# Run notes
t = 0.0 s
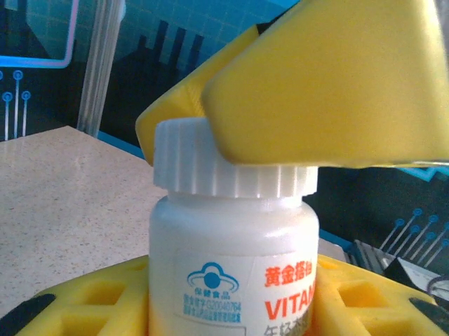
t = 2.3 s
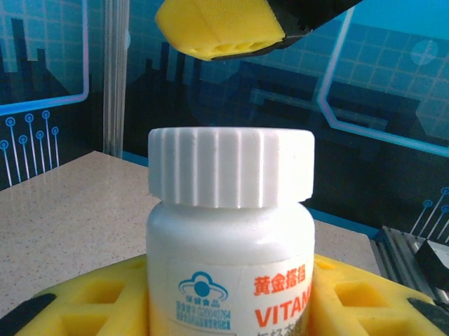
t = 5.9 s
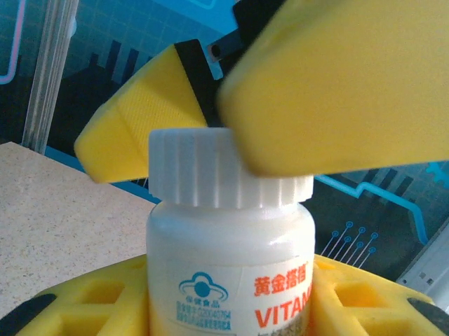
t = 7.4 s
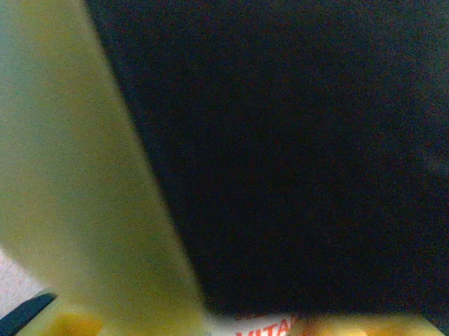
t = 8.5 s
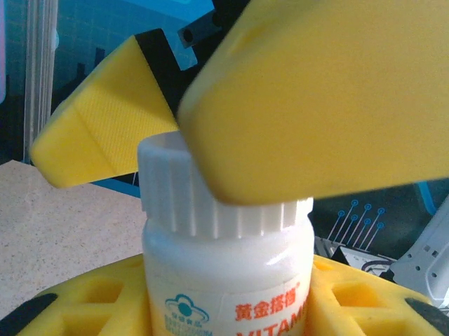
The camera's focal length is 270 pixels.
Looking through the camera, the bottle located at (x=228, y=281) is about 5.4 cm away.
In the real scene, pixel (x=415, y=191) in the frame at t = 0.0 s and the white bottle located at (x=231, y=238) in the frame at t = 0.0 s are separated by 68.3 cm, point to point.
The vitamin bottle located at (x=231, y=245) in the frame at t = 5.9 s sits 5.6 cm from the camera.
